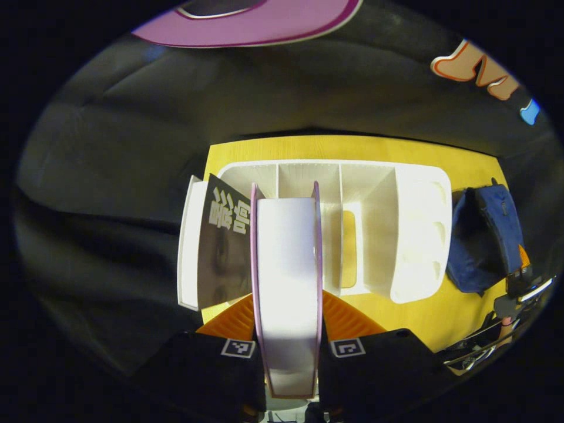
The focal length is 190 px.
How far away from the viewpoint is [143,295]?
1.425 ft

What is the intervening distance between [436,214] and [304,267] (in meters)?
0.269

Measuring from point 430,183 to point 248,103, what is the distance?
14.49 inches

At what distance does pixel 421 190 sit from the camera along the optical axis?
0.239 metres

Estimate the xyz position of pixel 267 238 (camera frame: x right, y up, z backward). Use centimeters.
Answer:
(-0.8, -1.8, -10.5)

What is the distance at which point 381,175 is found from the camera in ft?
0.889

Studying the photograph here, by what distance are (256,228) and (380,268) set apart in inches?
10.62

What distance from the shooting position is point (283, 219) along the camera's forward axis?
0.108 metres

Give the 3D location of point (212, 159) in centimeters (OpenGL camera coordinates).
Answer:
(-18.4, 15.5, -45.6)

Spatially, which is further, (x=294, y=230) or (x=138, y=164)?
(x=138, y=164)

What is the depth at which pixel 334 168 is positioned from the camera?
25.5cm

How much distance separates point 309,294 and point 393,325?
0.415 m

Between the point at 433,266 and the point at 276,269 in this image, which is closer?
the point at 276,269

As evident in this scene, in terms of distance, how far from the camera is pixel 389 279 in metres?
0.236

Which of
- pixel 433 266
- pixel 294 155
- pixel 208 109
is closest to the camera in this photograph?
pixel 433 266

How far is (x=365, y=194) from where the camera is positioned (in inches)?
13.78

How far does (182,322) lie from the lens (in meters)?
0.558

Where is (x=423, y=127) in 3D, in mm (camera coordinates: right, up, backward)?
(365, 254, -342)

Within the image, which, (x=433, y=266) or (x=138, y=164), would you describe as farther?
(x=138, y=164)

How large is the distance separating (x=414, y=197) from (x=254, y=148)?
38.5 centimetres

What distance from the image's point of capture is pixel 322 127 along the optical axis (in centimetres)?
41.9

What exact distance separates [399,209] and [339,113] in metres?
0.270

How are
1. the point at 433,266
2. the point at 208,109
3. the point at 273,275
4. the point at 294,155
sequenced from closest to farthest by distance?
the point at 273,275, the point at 433,266, the point at 208,109, the point at 294,155
